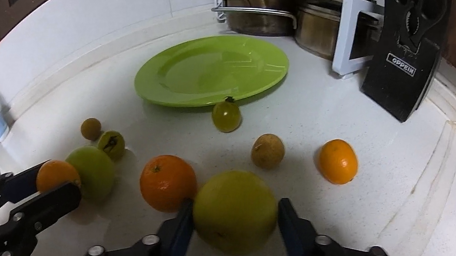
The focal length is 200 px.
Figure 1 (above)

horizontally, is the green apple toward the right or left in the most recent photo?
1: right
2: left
2: left

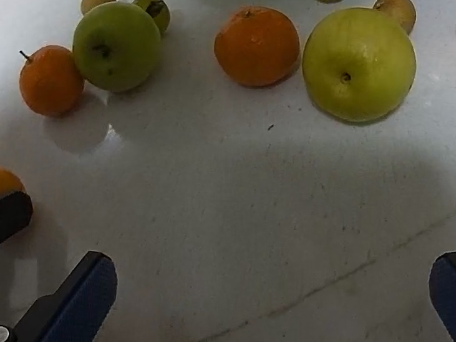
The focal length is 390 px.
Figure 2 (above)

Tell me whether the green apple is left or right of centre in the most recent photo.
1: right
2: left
1: right

